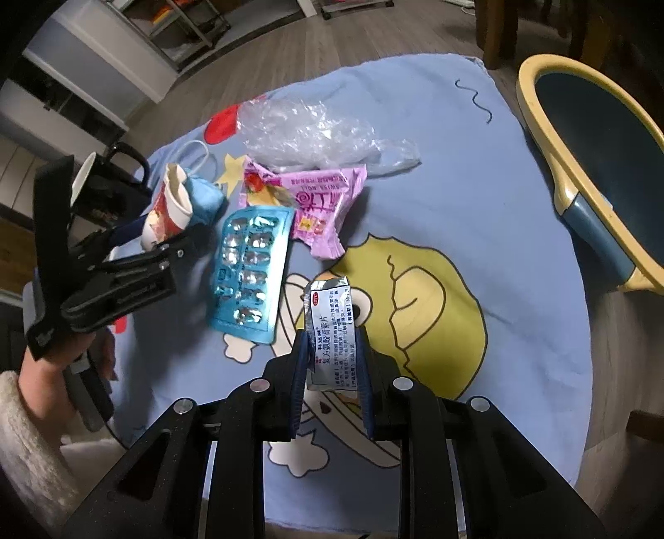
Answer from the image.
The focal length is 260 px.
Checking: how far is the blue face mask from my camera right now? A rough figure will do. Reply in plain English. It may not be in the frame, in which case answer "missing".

I'd estimate 20 cm.

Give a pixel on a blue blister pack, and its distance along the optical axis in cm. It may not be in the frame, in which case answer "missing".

[248, 265], 17 cm

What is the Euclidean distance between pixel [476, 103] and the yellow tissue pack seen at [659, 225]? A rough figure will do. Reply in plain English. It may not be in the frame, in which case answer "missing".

missing

